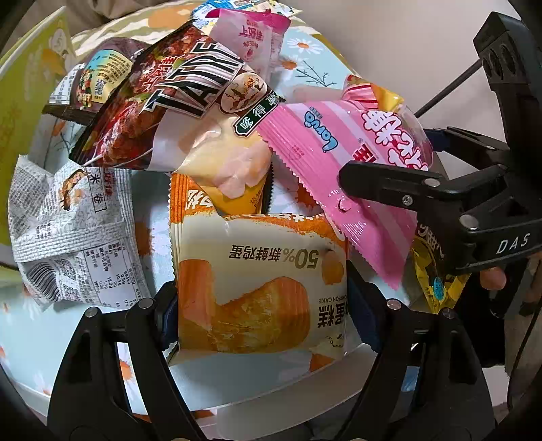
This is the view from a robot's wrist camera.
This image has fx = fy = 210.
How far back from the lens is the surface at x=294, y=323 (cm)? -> Close to 7.7 centimeters.
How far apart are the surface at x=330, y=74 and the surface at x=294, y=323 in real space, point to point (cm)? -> Somewhere around 26.5 centimeters.
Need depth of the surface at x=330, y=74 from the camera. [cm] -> Its depth is about 21.7 centimeters.
